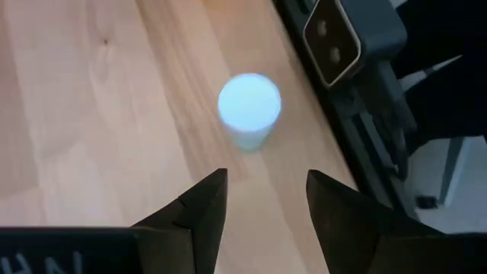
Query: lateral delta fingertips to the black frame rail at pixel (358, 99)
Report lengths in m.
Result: 0.06 m right.
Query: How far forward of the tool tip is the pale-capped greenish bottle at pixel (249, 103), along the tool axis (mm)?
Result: 5 mm.
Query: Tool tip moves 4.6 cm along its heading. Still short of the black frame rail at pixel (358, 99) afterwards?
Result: Yes
